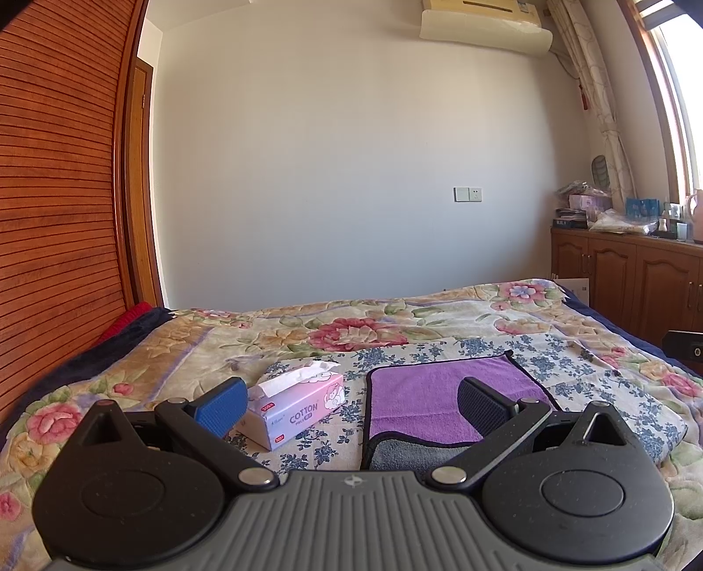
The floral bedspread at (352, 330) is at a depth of 0.941 m.
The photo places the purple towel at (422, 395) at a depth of 0.506 m.
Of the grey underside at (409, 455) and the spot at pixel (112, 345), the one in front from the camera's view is the grey underside at (409, 455).
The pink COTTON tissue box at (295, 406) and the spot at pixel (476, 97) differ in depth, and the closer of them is the pink COTTON tissue box at (295, 406).
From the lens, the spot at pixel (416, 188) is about 1.776 m away.
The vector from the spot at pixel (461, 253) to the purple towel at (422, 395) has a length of 1.528 m.
